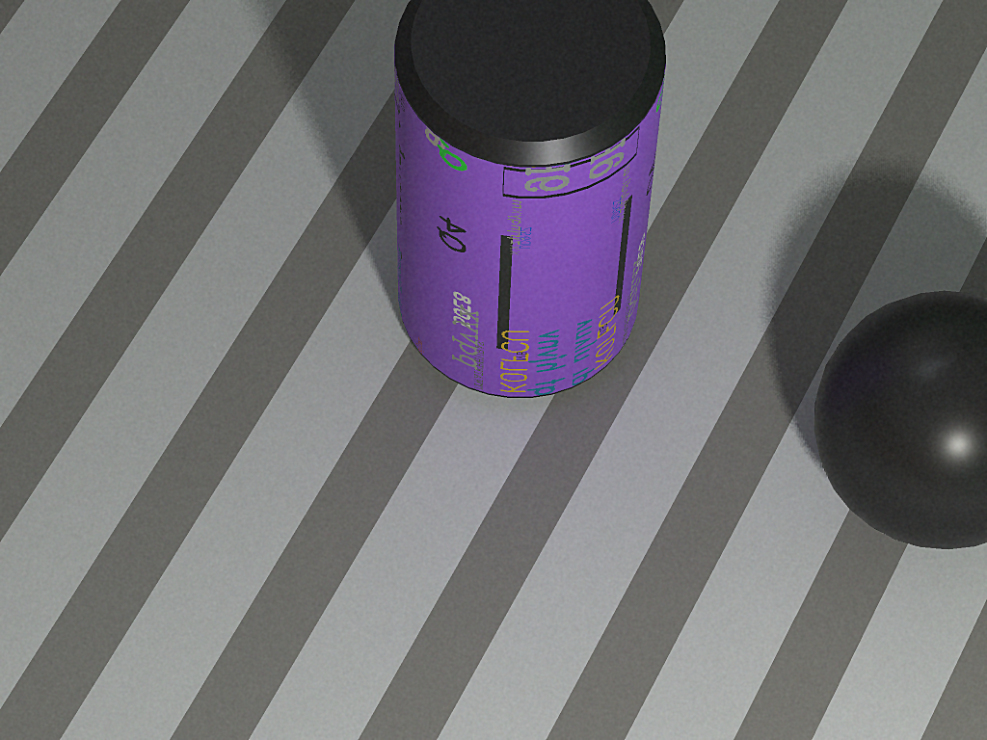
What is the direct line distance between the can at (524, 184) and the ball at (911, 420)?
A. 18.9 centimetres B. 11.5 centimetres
B
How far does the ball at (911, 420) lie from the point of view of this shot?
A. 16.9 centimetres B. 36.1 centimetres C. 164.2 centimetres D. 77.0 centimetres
D
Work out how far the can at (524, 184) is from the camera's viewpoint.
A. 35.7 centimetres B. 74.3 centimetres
B
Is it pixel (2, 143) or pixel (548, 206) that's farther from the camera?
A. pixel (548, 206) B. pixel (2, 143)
B
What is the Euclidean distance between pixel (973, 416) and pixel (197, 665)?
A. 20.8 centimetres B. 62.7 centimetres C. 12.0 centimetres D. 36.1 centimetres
A
